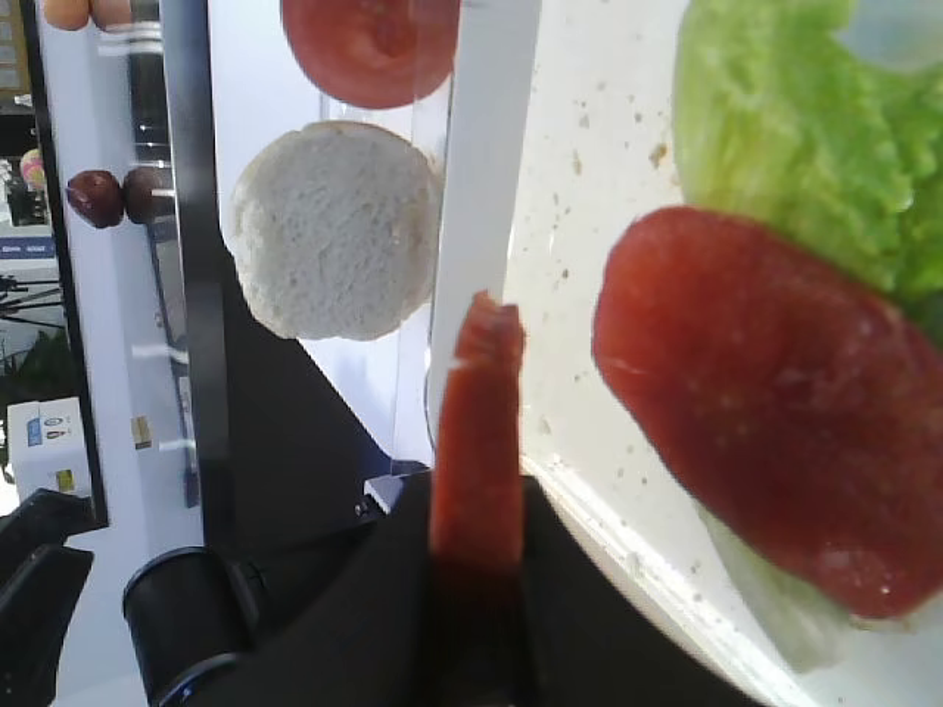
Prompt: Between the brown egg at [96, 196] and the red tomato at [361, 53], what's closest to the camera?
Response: red tomato

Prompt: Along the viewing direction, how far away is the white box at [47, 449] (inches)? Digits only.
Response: 73.3

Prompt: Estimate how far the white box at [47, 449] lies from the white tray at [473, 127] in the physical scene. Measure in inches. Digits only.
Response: 78.7

